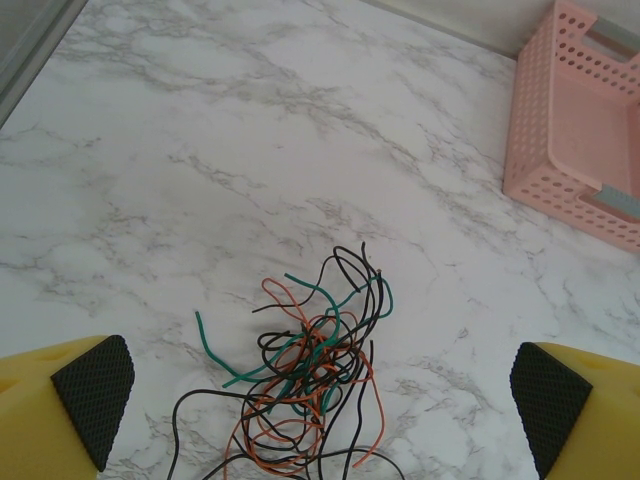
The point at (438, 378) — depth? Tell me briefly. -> 35.9 centimeters or so.
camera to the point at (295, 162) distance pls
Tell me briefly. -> Close to 40.8 centimeters.
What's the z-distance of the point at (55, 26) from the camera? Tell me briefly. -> Around 40.6 centimeters.
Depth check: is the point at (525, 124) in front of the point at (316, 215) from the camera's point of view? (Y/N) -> N.
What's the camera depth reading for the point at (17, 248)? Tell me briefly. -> Roughly 31.1 centimeters.
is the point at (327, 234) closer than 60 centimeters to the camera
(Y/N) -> Y.
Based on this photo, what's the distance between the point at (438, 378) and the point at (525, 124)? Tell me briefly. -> Estimated: 31.8 centimeters.
